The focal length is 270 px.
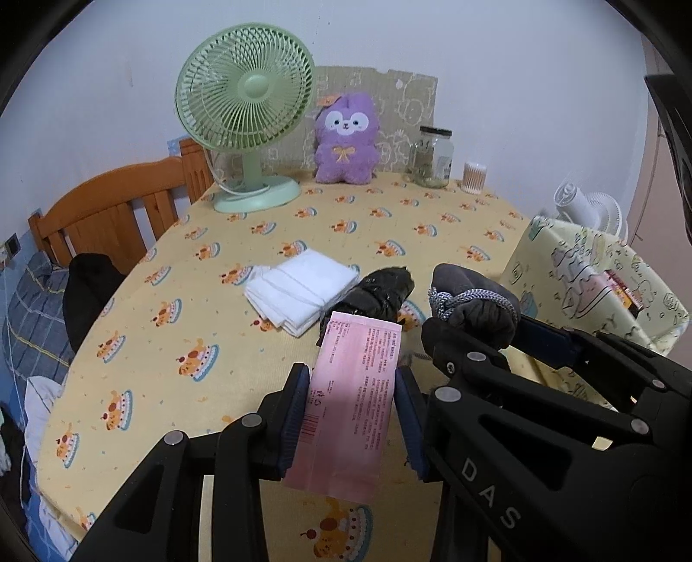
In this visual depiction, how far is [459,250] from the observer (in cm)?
32.2

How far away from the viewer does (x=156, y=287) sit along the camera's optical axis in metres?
0.253

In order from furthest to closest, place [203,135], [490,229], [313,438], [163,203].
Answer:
1. [163,203]
2. [490,229]
3. [203,135]
4. [313,438]

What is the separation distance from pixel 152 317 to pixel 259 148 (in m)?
0.293

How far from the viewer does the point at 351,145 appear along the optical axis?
471 mm

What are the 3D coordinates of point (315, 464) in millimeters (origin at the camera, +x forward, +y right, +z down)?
(93, -14, 65)

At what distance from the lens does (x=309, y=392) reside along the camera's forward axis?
112mm

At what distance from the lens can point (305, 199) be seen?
44.6 cm

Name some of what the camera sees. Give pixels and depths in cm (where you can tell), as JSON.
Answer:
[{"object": "folded white cloth", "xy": [302, 289], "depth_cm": 21.6}, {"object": "flat pink packet", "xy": [350, 402], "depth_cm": 10.9}, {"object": "glass jar", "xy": [432, 157]}, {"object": "purple plush toy", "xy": [344, 138], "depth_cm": 46.5}, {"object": "wooden chair", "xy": [113, 215]}, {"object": "green desk fan", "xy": [244, 113], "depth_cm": 27.3}]

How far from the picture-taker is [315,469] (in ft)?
0.302

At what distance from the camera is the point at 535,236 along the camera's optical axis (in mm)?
175

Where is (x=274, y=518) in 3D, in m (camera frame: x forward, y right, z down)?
(0.106, -0.041, 0.118)

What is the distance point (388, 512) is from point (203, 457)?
0.350ft

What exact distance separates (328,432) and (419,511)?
80 millimetres

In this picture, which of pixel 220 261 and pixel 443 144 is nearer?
pixel 220 261

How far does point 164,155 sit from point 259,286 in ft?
2.013

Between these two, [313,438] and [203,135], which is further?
[203,135]

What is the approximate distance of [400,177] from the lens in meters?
0.582
